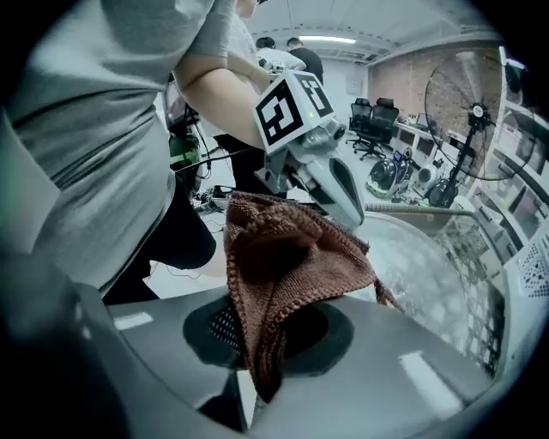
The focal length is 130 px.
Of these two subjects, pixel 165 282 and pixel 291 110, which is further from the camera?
pixel 165 282

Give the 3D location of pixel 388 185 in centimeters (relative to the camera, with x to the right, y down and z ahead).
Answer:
(114.8, -31.4, 104.3)

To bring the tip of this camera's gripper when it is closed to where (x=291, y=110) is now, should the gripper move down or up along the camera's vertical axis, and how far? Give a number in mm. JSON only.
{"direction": "up", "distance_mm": 150}

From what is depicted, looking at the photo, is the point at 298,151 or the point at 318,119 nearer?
the point at 318,119

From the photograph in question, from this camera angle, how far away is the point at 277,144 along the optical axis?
0.413 ft

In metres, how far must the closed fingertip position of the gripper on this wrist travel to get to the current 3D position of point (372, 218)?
0.191

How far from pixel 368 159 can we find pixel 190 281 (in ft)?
9.660

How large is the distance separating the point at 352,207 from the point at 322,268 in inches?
4.13

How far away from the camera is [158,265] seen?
869mm

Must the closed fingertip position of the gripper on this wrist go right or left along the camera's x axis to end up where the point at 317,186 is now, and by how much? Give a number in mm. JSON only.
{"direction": "right", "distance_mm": 57}

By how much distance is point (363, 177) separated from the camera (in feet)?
5.006

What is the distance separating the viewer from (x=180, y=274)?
2.631 feet

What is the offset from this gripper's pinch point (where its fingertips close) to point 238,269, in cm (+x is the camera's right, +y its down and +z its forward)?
(-1.6, -1.9, -2.9)

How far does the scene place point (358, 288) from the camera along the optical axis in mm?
61

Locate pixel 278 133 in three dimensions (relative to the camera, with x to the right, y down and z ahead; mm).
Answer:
(3, -86, 119)

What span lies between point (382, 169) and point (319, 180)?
56.27 inches

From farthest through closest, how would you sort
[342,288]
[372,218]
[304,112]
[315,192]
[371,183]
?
[371,183], [372,218], [315,192], [304,112], [342,288]

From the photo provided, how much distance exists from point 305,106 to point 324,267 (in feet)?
0.421

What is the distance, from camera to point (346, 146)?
2390 millimetres

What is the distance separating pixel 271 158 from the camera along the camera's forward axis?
0.145 m

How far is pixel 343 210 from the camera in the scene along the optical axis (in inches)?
5.72

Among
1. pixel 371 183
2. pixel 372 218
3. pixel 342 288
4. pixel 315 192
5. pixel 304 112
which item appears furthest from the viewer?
pixel 371 183

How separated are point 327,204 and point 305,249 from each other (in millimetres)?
86

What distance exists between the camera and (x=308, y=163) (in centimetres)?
13.3

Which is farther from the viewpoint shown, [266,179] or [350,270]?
[266,179]

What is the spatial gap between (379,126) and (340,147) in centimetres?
88.6

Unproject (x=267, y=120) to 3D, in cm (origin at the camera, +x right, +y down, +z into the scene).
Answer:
(-0.8, -10.4, 12.0)
